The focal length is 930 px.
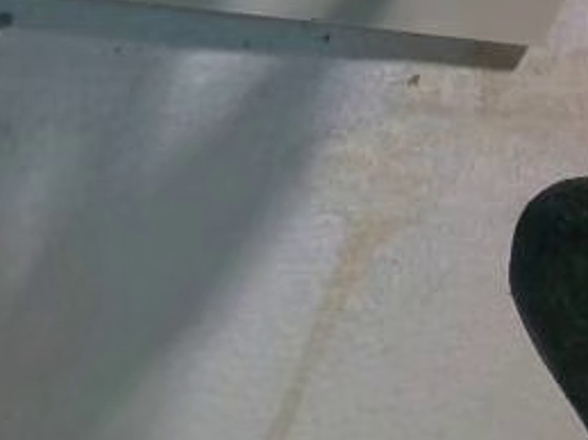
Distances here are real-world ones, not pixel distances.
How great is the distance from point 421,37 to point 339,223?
58 millimetres

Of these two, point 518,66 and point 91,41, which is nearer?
point 91,41

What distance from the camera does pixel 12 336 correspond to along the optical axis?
226 mm

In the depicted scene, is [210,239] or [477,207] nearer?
[210,239]

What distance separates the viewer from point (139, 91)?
199 mm

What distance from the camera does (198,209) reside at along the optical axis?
0.752ft

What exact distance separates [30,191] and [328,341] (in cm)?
11.6

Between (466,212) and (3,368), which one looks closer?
(3,368)

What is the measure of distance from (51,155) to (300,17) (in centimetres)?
6.4

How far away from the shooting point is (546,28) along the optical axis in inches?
9.61

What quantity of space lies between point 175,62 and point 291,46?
28mm

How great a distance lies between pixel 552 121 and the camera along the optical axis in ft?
0.887

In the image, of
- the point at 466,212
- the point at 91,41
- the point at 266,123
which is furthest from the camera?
the point at 466,212

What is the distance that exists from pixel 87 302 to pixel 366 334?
0.097 m

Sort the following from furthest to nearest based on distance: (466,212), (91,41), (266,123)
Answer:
1. (466,212)
2. (266,123)
3. (91,41)

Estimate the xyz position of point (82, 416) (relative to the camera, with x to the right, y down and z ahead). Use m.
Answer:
(-0.059, 0.055, 0.256)

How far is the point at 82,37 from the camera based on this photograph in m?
0.183

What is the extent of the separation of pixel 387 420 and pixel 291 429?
3.8 cm

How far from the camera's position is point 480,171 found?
0.884 ft

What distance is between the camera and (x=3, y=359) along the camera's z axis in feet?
0.753

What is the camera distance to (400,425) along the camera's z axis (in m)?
0.329

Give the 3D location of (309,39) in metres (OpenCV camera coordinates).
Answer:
(0.004, -0.041, 0.210)

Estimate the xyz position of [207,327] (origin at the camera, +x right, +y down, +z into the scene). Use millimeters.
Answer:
(-24, 30, 257)
